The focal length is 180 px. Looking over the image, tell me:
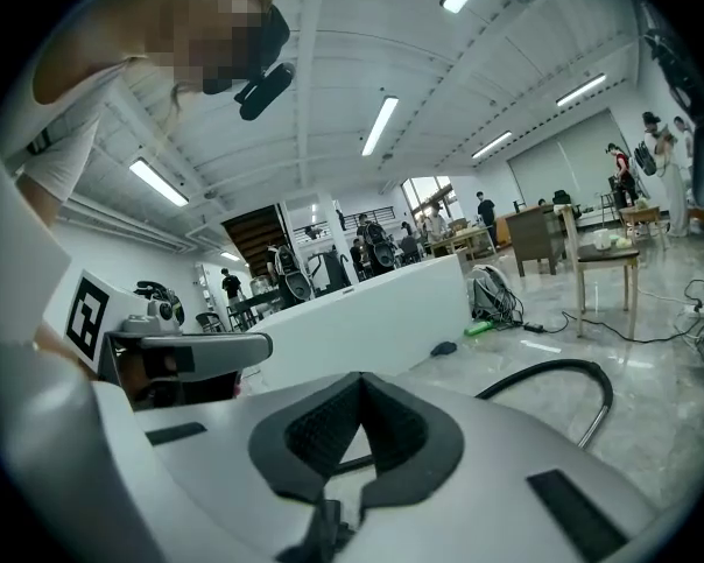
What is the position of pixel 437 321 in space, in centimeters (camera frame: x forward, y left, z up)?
(106.0, -56.2, -26.1)

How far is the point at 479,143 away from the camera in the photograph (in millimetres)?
3176

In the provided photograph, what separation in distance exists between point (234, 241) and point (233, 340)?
4.76m

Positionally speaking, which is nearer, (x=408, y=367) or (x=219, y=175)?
(x=408, y=367)

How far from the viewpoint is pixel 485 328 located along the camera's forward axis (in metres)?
1.03

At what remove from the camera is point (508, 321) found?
0.92 meters

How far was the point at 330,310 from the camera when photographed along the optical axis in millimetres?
889

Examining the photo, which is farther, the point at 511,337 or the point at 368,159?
the point at 368,159

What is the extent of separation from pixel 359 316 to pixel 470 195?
5.61 m

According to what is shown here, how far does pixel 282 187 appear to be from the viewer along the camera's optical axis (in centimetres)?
323.9

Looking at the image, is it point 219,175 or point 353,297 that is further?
point 219,175

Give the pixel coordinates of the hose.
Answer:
(562, 365)

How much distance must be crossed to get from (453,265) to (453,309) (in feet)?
1.03

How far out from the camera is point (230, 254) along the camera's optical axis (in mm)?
4510

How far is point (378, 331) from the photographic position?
0.95 m

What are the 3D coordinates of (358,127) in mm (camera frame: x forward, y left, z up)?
(2334, -73, 2509)

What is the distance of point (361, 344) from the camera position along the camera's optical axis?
927 millimetres

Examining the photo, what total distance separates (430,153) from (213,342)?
5094 mm
